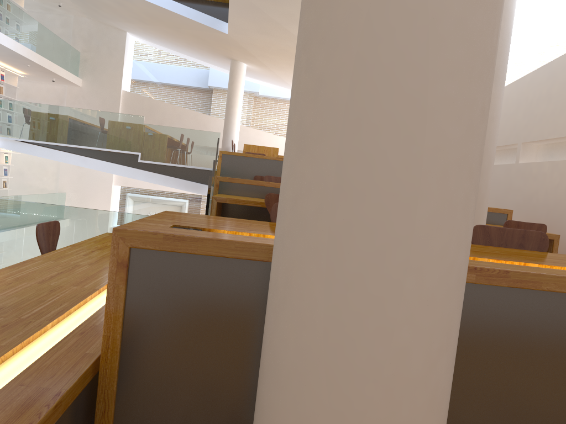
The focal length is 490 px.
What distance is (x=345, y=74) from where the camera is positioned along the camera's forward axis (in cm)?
91

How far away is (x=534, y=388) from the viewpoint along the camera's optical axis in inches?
55.8

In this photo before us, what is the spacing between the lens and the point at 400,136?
2.91 feet

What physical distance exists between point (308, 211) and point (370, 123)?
0.20 meters

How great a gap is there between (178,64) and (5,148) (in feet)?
20.2

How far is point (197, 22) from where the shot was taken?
403 inches

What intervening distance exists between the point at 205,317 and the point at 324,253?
21.9 inches

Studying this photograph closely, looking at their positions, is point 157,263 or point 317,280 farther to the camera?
point 157,263

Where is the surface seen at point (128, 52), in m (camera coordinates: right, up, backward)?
(-4.63, 4.78, -14.69)

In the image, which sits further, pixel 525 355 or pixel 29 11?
pixel 29 11

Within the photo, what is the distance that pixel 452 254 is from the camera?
94cm

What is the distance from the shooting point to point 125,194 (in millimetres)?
14947

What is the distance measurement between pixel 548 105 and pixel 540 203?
3.80ft

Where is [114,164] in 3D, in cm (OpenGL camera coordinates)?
(-354, 100, -1028)

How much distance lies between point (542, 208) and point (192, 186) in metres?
6.86

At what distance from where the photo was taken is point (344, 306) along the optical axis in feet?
3.00

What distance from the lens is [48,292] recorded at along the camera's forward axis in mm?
1989

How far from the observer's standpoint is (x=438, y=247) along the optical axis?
0.92 metres

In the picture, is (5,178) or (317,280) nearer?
(317,280)

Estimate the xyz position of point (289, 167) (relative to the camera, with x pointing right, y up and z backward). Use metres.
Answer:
(0.01, 0.09, -1.02)

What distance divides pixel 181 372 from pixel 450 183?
2.94ft

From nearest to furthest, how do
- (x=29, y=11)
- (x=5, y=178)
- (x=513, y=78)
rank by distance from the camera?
(x=513, y=78), (x=5, y=178), (x=29, y=11)

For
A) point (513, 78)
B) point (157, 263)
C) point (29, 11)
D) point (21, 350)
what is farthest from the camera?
point (29, 11)
